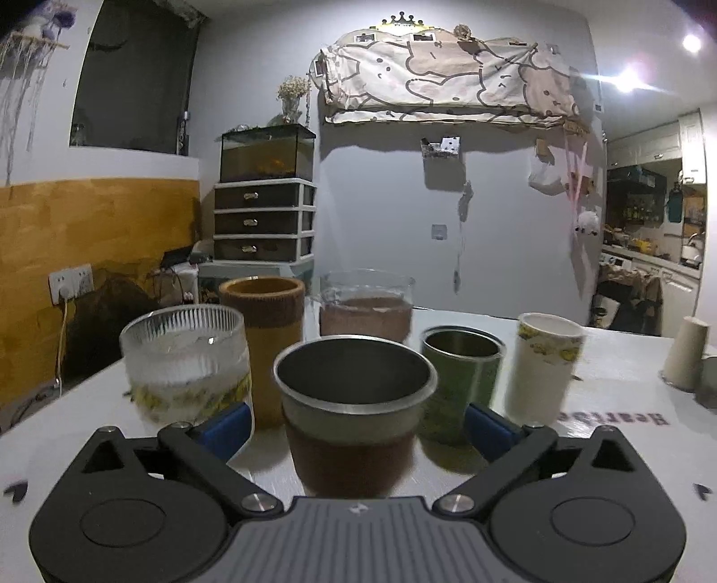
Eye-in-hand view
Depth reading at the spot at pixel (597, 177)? It's 0.929m away.
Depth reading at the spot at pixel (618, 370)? It's 0.394m away.
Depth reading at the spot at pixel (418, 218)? It's 1.151m away.
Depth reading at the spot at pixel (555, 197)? It's 1.002m away.
